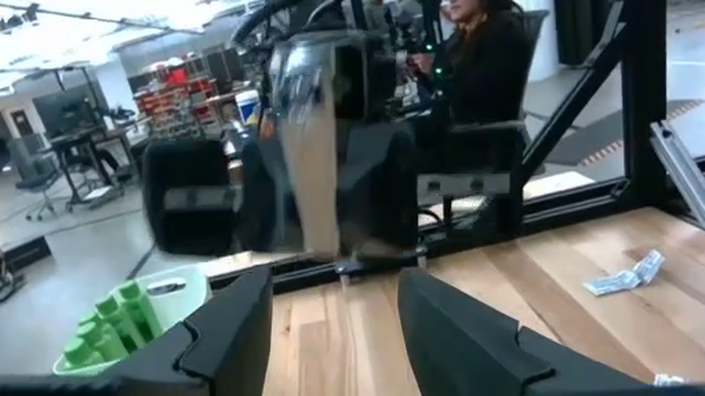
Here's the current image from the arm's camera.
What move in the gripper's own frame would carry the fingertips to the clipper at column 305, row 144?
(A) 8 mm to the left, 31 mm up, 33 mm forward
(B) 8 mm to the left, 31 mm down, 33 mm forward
(A)
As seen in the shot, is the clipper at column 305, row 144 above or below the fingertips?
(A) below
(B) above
(B)
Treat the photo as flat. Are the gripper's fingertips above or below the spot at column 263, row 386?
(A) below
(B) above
(B)
